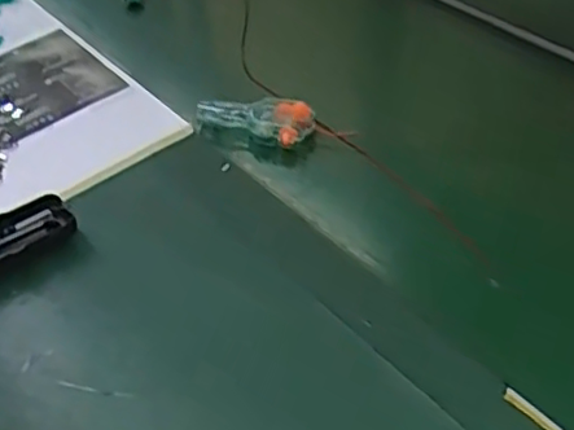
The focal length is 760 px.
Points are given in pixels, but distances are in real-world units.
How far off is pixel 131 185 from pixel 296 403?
11.66 inches

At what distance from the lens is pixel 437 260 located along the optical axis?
0.66 meters

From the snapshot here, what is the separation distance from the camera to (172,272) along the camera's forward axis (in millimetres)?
675

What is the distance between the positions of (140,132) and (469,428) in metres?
0.50

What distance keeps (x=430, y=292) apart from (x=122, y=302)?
259 mm

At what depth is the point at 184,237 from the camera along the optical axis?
70.7cm

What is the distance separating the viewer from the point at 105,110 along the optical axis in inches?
33.42

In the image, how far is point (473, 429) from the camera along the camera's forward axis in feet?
1.71

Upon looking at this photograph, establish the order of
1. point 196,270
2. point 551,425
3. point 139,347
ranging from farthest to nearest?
point 196,270 > point 139,347 > point 551,425

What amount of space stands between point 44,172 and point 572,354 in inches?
24.63

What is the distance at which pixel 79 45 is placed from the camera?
961mm

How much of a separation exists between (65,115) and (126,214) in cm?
19.6

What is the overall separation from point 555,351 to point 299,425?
0.46m

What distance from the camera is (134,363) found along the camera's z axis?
1.964 ft

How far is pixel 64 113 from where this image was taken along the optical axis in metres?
0.85

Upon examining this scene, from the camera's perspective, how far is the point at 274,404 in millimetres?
562

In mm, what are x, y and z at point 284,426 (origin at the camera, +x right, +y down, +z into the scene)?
(-2, 152, 546)

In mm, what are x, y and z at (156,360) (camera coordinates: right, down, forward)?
(-103, 115, 601)

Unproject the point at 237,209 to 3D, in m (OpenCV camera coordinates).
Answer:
(-0.047, -0.006, 0.733)

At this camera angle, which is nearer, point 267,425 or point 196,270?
point 267,425

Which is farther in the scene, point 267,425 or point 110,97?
point 110,97

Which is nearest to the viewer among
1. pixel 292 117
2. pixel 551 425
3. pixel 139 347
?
pixel 551 425

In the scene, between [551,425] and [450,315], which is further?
[450,315]
